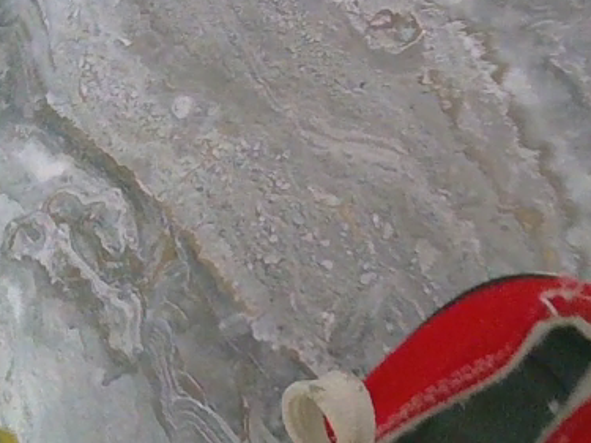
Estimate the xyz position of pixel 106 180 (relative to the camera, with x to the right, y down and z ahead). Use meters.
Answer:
(-0.081, -0.017, 0.275)

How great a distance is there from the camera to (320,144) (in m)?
0.226

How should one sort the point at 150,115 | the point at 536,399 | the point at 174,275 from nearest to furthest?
the point at 536,399
the point at 174,275
the point at 150,115

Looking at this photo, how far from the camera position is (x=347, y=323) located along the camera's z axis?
0.665 feet

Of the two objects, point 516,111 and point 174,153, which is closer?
point 516,111

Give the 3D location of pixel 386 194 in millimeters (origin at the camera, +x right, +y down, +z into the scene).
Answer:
(31, -9, 208)

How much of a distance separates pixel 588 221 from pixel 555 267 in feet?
0.054

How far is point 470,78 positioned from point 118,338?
0.166 m

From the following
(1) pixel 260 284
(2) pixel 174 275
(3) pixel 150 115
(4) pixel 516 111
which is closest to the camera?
(4) pixel 516 111

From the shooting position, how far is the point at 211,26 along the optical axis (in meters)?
0.268

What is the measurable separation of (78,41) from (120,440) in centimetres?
18.8

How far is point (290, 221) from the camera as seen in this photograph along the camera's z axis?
0.224m

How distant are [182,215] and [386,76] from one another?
9.6cm

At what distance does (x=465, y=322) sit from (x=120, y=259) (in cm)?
16.5

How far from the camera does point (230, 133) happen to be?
24.8cm

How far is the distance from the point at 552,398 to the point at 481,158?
102 mm

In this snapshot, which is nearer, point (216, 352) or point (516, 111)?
point (516, 111)

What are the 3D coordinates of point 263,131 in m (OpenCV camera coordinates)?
(-0.012, -0.034, 0.240)

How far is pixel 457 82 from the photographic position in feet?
0.675

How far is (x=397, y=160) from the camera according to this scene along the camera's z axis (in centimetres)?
20.9

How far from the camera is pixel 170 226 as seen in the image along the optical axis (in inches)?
9.86

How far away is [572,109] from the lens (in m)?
0.184
